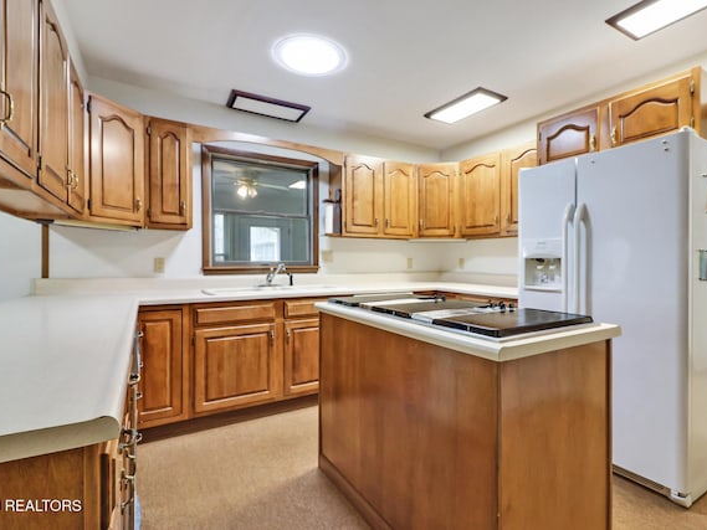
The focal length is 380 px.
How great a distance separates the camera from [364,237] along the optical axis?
11.8 feet

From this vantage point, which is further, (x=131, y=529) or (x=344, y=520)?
(x=344, y=520)

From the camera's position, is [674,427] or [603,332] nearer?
[603,332]

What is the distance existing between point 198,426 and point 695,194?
10.3 ft

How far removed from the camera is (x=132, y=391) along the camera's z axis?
1337mm

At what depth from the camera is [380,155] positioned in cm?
400

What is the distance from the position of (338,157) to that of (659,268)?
8.23 ft

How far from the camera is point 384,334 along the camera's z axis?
150 centimetres

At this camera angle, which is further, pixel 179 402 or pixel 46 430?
pixel 179 402

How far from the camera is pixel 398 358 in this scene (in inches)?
56.2

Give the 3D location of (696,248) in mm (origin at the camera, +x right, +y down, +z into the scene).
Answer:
(1561, -74, 1695)

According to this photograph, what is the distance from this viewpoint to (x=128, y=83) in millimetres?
2804

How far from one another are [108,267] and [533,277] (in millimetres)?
2888

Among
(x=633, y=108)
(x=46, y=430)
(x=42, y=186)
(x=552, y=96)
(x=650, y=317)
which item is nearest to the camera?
(x=46, y=430)

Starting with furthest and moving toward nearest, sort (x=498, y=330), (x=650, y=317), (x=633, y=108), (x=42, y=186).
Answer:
(x=633, y=108), (x=650, y=317), (x=42, y=186), (x=498, y=330)

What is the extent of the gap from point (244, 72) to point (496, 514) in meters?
2.79

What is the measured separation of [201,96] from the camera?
9.81 ft

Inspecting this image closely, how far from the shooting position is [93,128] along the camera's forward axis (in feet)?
7.62

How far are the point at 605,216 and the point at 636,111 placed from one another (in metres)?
0.83

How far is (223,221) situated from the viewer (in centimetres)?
325

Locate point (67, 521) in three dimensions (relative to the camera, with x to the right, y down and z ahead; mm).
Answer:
(-445, 402, 616)

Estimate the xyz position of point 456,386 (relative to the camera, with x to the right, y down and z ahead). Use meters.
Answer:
(0.32, 0.38, 1.18)

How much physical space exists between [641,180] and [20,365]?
95.4 inches
